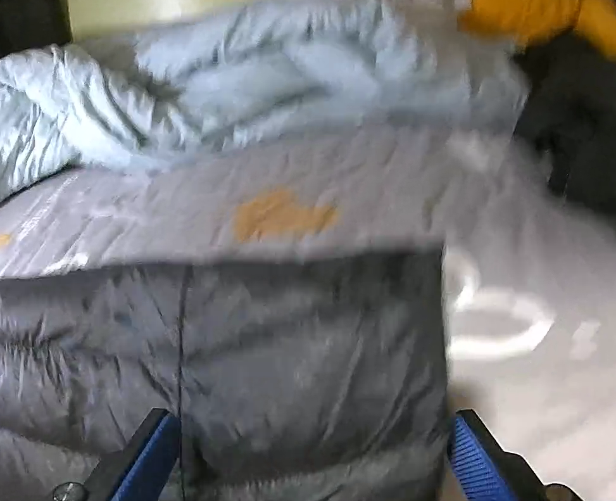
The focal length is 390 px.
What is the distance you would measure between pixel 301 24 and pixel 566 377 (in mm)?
616

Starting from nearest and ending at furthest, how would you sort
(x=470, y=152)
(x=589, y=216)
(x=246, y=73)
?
(x=589, y=216) → (x=470, y=152) → (x=246, y=73)

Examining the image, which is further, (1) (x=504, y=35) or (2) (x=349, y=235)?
(1) (x=504, y=35)

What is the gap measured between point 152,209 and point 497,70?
0.634 m

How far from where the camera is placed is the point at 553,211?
39.0 centimetres

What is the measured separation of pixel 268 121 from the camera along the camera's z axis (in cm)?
64.9

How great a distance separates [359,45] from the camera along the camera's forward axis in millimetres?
591

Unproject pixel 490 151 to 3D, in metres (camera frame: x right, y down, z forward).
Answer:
(0.274, -0.158, 0.534)

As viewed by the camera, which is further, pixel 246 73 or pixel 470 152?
pixel 246 73

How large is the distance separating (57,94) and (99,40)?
21.5 centimetres

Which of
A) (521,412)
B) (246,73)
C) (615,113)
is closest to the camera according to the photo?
(521,412)

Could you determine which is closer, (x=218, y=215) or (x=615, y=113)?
(x=615, y=113)

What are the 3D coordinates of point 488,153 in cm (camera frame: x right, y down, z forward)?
(26.9, -15.4, 53.2)

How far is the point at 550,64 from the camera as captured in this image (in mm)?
581

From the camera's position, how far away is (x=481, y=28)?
0.693 metres

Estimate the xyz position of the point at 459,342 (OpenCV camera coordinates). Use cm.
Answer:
(11.2, 6.5, 26.6)

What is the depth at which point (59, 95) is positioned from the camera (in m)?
0.633

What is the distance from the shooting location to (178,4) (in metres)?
0.853

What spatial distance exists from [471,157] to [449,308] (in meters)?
0.319

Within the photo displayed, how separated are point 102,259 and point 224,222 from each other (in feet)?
0.565

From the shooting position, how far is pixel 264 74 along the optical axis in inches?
24.85

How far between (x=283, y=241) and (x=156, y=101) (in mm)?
424

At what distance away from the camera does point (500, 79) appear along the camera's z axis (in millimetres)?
592
